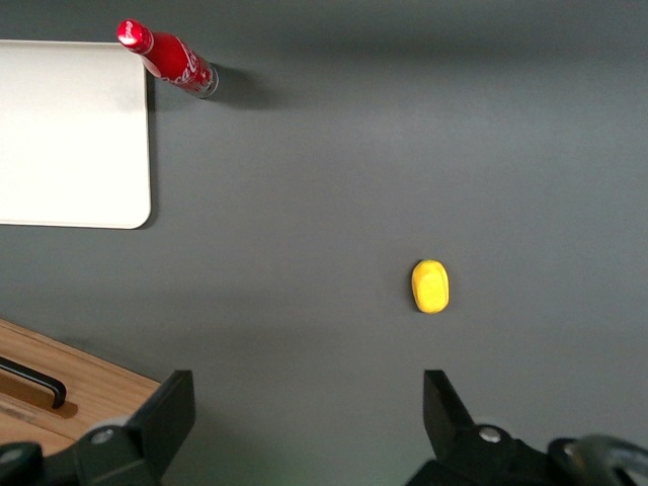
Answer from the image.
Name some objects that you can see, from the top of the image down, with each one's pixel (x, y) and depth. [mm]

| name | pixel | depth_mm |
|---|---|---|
| red coca-cola bottle | [164, 55] | 426 |
| white tray | [74, 130] | 578 |
| yellow oval object | [430, 289] | 553 |
| wooden drawer box | [98, 390] | 565 |

